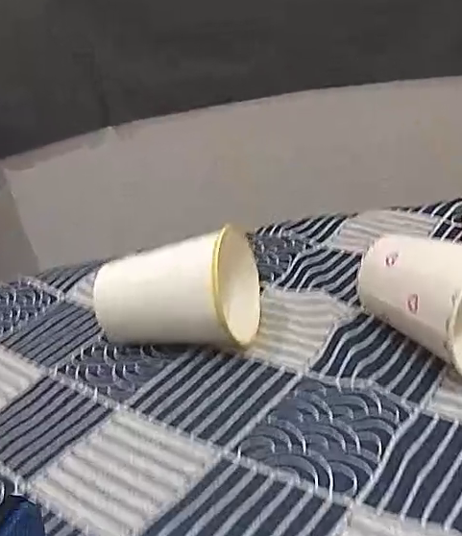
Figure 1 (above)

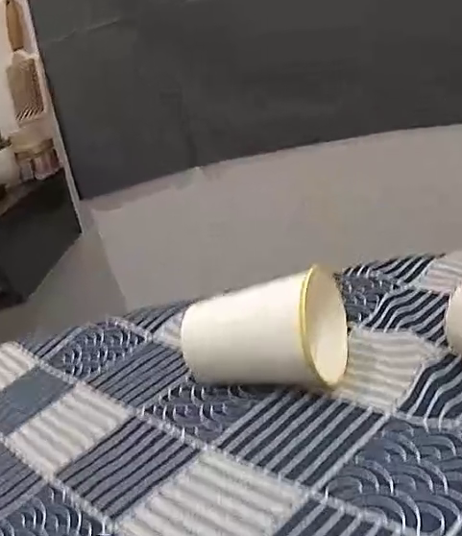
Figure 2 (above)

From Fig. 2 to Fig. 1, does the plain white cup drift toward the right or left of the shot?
left
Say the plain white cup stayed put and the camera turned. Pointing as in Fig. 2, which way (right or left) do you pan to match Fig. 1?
right
